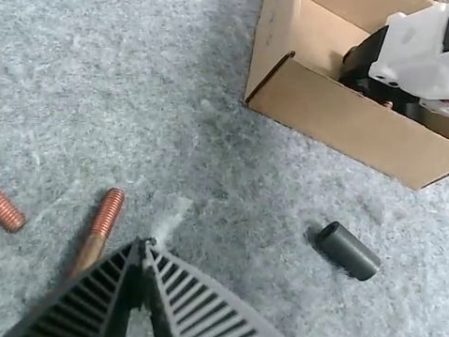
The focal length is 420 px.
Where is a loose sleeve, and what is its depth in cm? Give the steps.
Pixel: (349, 251)
Edge pixels: (337, 265), (358, 239)
Apparent span = √((358 - 337)² + (265 - 239)²) = 33 px
Physical span ≈ 1.9 cm
Distance = focal length · physical span / apparent span = 420 · 1.9 / 33 = 24.2 cm
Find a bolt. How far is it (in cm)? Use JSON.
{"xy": [98, 229], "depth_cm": 19.8}
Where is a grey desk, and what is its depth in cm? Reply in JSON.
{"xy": [102, 55], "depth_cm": 25.6}
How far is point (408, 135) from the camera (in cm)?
26.7
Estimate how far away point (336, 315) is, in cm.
23.5
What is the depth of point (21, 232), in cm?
19.3
